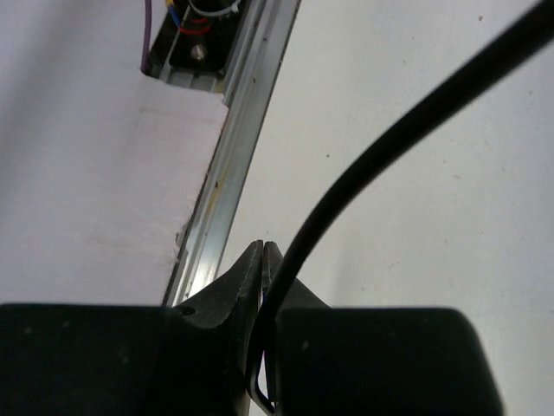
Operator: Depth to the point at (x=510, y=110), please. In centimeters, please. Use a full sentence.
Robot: From the viewpoint of this photo, the point at (x=510, y=110) is 34.4 centimeters away.
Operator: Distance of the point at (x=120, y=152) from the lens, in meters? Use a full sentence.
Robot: In camera coordinates, the point at (x=120, y=152) has a depth of 0.374 meters.
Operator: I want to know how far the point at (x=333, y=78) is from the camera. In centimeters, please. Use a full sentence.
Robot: The camera is separated from the point at (x=333, y=78) by 37.6 centimeters.
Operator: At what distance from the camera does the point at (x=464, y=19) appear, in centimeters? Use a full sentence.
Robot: Seen from the camera, the point at (x=464, y=19) lies at a depth of 38.2 centimeters.
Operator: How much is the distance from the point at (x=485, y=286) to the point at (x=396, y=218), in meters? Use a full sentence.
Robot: Between the point at (x=485, y=286) and the point at (x=396, y=218), the distance is 0.096 meters.
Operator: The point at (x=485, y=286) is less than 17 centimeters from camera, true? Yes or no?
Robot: No
